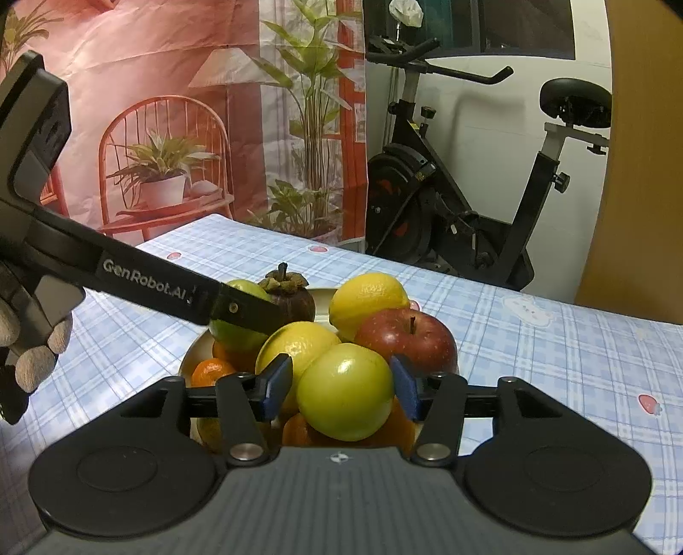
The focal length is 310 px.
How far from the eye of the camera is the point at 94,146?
63.2 centimetres

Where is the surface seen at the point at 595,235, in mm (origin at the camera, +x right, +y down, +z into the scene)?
(390, -70, 364)

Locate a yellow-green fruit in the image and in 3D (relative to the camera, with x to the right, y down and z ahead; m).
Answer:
[345,392], at (0.003, 0.043, 0.120)

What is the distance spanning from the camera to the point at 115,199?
73.6 centimetres

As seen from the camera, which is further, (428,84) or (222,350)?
(428,84)

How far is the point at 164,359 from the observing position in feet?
0.812

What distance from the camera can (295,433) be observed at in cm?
14.2

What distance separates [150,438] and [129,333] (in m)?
0.283

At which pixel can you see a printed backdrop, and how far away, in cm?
(171, 128), 74.0 cm

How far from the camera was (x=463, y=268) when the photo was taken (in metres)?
1.013

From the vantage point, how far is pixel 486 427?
0.583 ft

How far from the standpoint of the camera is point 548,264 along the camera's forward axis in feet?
3.209

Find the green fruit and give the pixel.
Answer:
(239, 331)

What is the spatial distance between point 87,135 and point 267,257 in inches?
28.50

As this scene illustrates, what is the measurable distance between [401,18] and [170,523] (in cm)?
177.7

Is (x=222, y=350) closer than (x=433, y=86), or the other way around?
(x=222, y=350)

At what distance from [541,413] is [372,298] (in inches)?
6.66

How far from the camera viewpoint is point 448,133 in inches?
47.23

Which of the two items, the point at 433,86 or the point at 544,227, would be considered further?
the point at 433,86

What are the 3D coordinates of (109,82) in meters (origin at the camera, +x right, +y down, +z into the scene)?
(-0.627, -0.545, 0.573)
